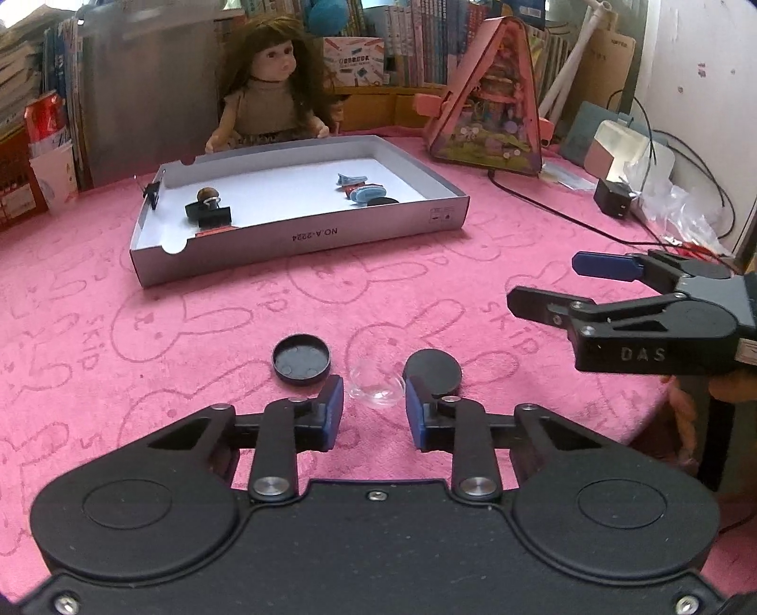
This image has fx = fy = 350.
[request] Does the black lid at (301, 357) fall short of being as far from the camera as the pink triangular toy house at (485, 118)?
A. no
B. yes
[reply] B
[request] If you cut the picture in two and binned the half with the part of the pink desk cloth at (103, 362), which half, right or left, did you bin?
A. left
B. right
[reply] A
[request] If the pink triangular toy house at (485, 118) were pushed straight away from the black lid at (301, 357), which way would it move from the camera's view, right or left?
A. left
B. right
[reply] B
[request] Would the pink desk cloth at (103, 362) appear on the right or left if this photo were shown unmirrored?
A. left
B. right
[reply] A
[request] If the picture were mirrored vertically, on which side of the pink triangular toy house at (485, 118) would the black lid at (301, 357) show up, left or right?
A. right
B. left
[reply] B
